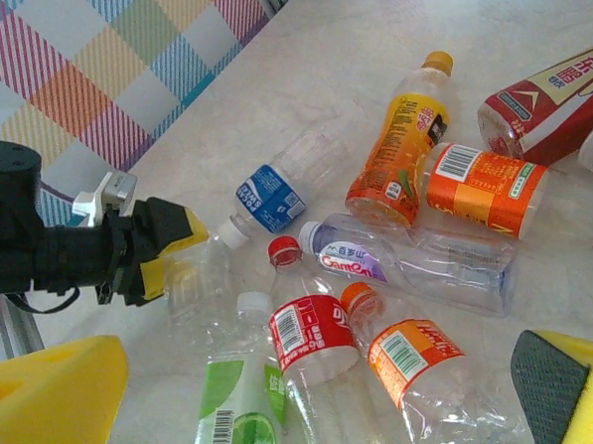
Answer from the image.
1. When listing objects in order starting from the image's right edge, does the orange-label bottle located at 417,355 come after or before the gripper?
before
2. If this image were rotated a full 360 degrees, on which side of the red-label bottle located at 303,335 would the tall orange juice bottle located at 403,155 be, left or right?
right
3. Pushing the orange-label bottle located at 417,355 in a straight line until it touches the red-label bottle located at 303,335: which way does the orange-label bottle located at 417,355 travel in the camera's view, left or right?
left
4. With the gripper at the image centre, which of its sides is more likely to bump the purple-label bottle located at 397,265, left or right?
right
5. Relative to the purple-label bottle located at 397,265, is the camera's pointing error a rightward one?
no
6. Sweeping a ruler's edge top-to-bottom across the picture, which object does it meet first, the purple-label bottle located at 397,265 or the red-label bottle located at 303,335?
the purple-label bottle
